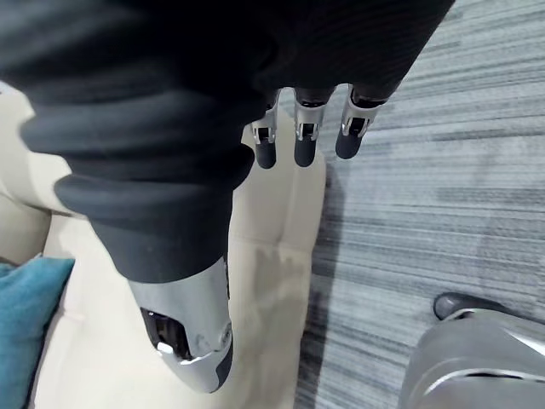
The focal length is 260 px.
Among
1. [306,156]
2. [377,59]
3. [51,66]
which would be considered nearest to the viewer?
[51,66]

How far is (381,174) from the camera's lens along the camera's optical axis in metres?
0.605

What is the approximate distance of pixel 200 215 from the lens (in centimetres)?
5.7

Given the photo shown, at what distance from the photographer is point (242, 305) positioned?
420 millimetres

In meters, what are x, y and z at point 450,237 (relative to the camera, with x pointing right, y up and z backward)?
(0.373, -0.046, -0.519)

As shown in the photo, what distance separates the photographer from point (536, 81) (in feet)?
1.586

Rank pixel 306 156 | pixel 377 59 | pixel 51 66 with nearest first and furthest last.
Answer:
pixel 51 66 < pixel 377 59 < pixel 306 156

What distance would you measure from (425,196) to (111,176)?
62.7cm

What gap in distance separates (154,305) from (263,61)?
6.3cm

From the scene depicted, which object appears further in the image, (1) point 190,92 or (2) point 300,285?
(2) point 300,285

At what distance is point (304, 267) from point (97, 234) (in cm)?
56.5

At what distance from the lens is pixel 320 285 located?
63.7cm

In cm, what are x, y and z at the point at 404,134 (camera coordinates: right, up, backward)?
(31.9, 18.5, -59.1)

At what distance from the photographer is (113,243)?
0.058 meters

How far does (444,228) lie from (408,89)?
1.087ft

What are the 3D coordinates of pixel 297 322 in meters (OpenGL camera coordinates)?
(0.073, -0.245, -0.583)

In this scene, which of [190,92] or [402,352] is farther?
[402,352]

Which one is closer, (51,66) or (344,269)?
(51,66)

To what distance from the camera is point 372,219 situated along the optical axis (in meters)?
0.600

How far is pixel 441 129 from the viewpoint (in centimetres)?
55.4

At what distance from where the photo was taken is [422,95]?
0.583 m

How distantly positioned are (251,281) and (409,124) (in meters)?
0.500
